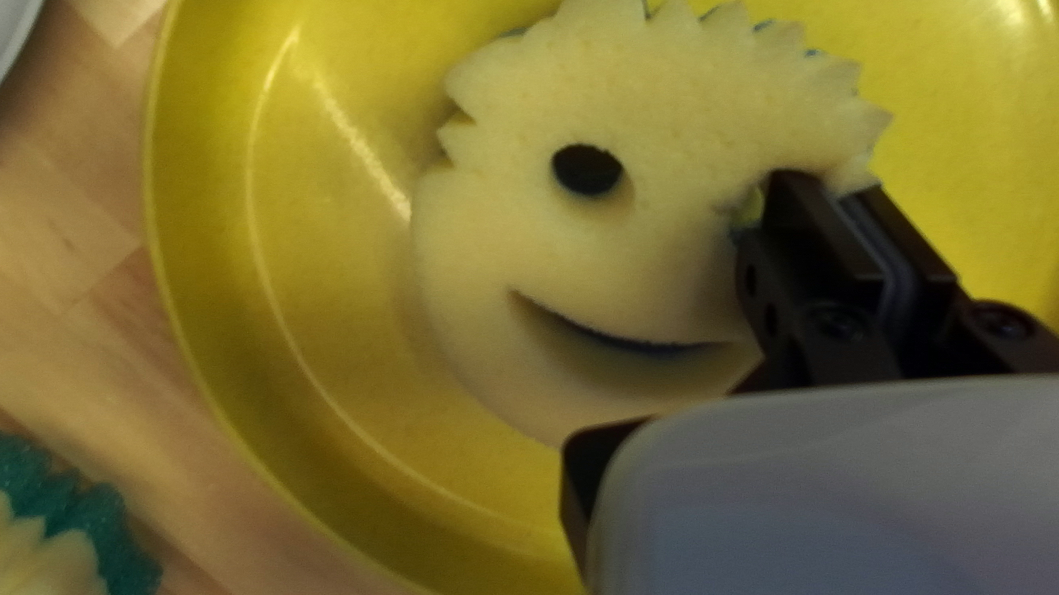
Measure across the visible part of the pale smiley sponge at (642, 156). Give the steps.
Actual size: about 9.9 cm
Edge pixels: (481, 401), (742, 6)
Size in pixels = sqrt((742 - 481)^2 + (401 - 6)^2) = 473 px
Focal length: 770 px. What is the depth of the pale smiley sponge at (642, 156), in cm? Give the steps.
Depth = focal length * actual size / size in pixels = 770 * 9.9 / 473 = 16.1 cm
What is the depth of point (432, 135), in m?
0.20
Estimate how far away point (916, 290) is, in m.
0.12
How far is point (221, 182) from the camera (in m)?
0.19
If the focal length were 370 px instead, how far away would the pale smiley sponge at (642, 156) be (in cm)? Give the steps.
Depth = focal length * actual size / size in pixels = 370 * 9.9 / 473 = 7.7 cm
